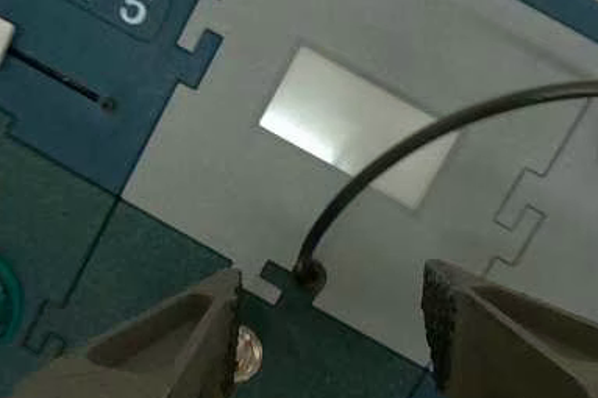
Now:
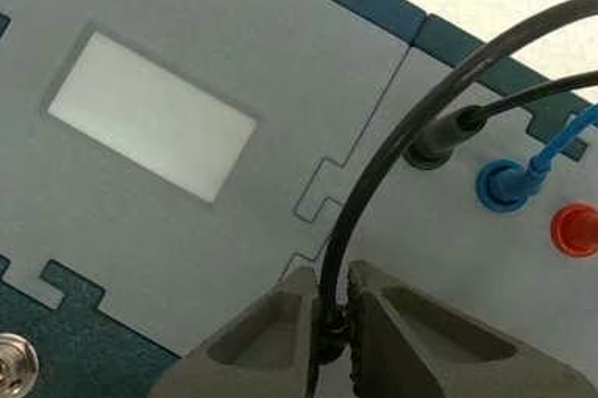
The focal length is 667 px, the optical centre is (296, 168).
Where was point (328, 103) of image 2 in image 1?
[530, 114]
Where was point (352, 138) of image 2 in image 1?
[553, 148]
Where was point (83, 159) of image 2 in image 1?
[295, 170]
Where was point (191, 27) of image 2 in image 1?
[395, 41]
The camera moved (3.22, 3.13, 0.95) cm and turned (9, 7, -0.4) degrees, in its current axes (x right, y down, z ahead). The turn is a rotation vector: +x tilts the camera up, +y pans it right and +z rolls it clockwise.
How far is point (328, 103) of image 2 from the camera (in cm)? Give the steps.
Match in image 1: (530, 114)
Lens distortion: small
Corrected for the turn = (530, 114) rotated by (-9, -7, 0.4) degrees = (442, 220)
Shift in y = 220 − 103 = 117 px
Pixels from centre = 220 − 168 = 52 px
Depth = (focal length × move down − pixels from centre × move ahead) / shift = (667 × 3.13 − 52 × 0.95) / 117 = (2087.71 − 49.4) / 117 = 2038.31 / 117 = 17.4 cm
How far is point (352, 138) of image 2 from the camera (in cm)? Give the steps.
Match in image 1: (553, 148)
Lens distortion: small
Corrected for the turn = (553, 148) rotated by (-9, -7, 0.4) degrees = (464, 254)
Shift in y = 254 − 138 = 116 px
Pixels from centre = 254 − 168 = 86 px
Depth = (focal length × move down − pixels from centre × move ahead) / shift = (667 × 3.13 − 86 × 0.95) / 116 = (2087.71 − 81.7) / 116 = 2006.01 / 116 = 17.3 cm
